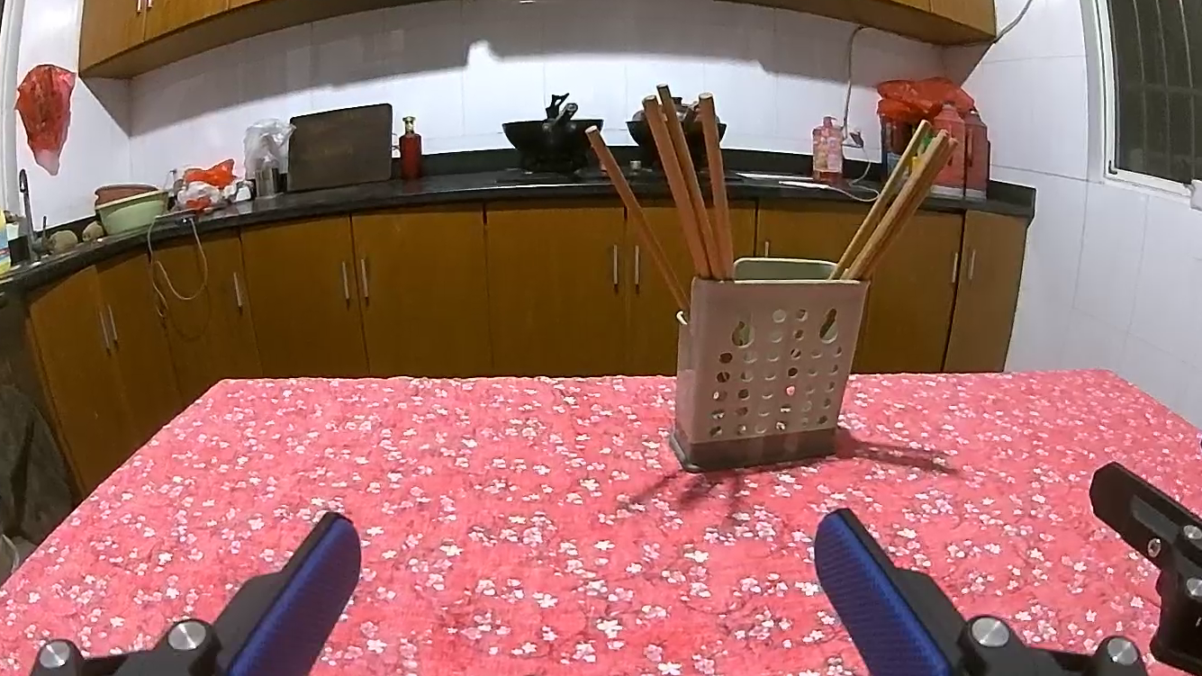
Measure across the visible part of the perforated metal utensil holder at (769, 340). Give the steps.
True span: about 15.8 cm
Edge pixels: (763, 464), (774, 258)
Span in the image = sqrt((774 - 763)^2 + (464 - 258)^2) = 206 px
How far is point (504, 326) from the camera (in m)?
1.546
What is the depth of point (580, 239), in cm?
147.5
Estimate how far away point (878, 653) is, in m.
0.077
